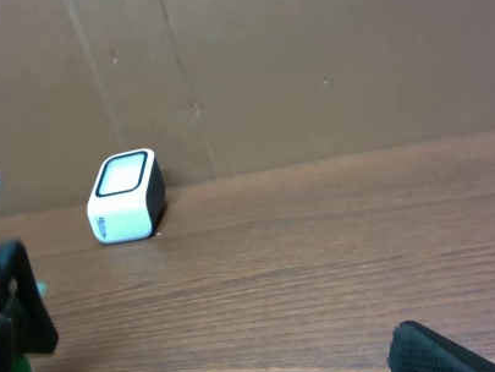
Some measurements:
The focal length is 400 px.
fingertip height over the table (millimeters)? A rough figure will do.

186 millimetres.

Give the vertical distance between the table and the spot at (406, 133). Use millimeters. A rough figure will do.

19 millimetres.

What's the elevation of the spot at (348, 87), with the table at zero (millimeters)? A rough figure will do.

102 millimetres.

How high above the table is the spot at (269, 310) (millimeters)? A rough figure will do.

0 millimetres.

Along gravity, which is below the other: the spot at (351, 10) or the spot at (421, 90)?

The spot at (421, 90).

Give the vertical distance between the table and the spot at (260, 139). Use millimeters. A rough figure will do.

52 millimetres.

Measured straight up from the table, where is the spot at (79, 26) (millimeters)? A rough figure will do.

281 millimetres.

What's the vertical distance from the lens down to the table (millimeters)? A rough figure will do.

256 millimetres.

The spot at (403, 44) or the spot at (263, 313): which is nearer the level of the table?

The spot at (263, 313).

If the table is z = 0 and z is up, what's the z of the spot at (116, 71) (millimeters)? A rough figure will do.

204 millimetres.

